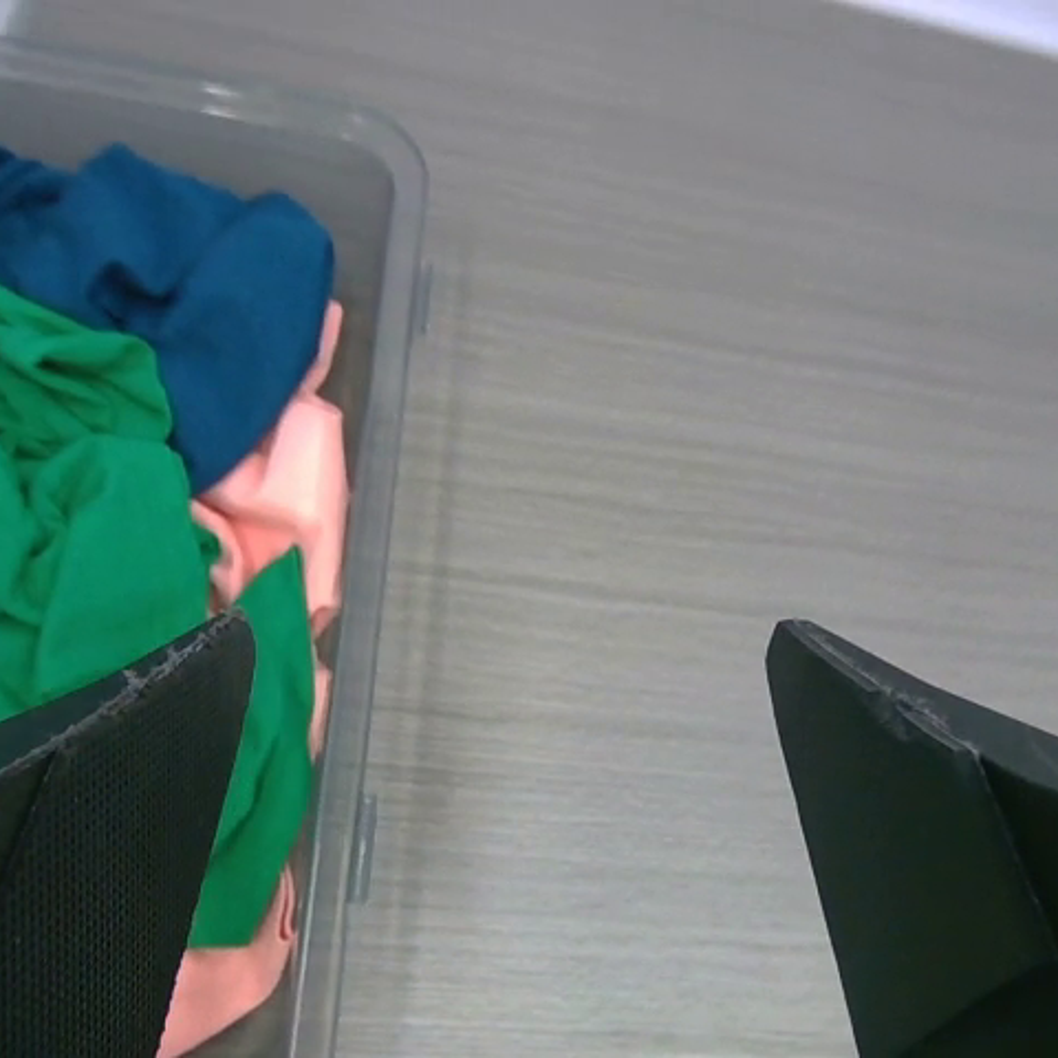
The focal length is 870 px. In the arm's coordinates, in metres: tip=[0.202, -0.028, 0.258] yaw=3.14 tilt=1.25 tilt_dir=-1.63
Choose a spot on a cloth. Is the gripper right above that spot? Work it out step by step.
Cloth: pixel (223, 981)
Where the gripper would land: (425, 778)
Error right in the picture: about -0.072 m
Error up in the picture: about -0.075 m
Picture right, in the arm's axes = (cos(yaw), sin(yaw)) = (cos(3.14), sin(3.14)) = (-1.000, 0.002)
Picture up, in the arm's axes = (-sin(yaw), cos(yaw)) = (-0.002, -1.000)
Move = error right * picture right + error up * picture up = -0.072 * (-1.000, 0.002) + (-0.075) * (-0.002, -1.000) = (0.072, 0.075) m
Goal = tip + move = (0.202, -0.028) + (0.072, 0.075) = (0.274, 0.047) m
Length of the move = sqrt(0.072^2 + 0.075^2) = 0.104 m
Lined up (within 0.02 m)? 0.104 >= 0.02, so no
